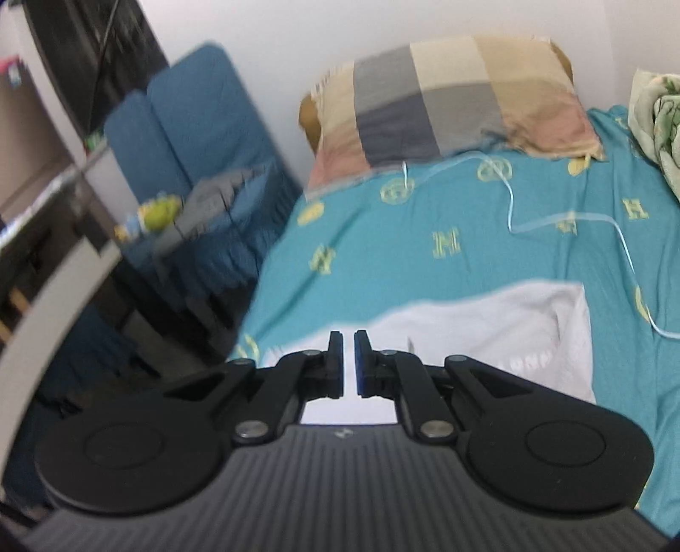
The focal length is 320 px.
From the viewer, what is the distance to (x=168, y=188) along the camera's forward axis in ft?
3.62

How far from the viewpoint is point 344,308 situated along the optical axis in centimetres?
43.0

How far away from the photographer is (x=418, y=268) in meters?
0.43

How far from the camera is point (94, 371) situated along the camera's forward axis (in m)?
0.81

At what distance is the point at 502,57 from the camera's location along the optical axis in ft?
1.91

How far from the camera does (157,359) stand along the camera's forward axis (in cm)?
116.8

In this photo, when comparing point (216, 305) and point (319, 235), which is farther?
point (216, 305)

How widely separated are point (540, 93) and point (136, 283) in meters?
1.03

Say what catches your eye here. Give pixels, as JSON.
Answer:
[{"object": "white cable", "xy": [590, 216]}]

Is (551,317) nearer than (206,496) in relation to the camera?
No

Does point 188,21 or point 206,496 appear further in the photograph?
point 188,21

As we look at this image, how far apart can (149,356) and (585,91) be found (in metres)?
2.02

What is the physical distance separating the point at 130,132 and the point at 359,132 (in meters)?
0.98

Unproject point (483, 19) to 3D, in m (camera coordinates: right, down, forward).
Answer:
(0.405, -0.716, 0.648)

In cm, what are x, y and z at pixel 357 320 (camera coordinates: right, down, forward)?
(1.6, 7.3, 40.6)

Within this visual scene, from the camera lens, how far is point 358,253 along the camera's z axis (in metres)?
0.50

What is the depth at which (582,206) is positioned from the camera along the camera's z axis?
0.39m

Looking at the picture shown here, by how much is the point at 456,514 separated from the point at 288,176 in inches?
47.50
